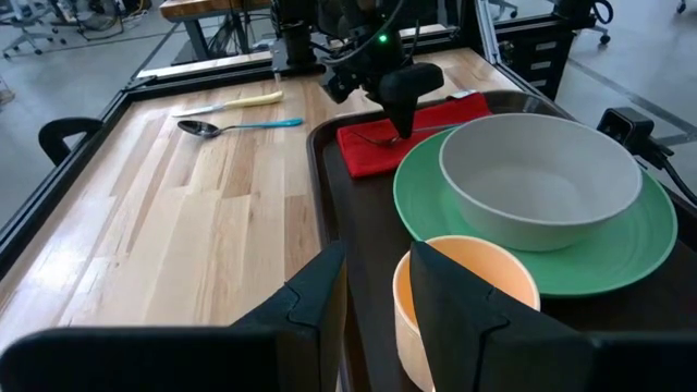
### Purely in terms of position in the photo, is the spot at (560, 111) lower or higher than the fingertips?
higher

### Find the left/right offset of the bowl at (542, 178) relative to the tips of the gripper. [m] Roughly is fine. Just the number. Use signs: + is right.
0.20

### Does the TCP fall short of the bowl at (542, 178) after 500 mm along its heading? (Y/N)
N

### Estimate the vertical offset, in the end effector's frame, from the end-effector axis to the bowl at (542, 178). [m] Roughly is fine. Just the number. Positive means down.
0.06

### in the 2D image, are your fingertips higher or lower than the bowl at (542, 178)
lower

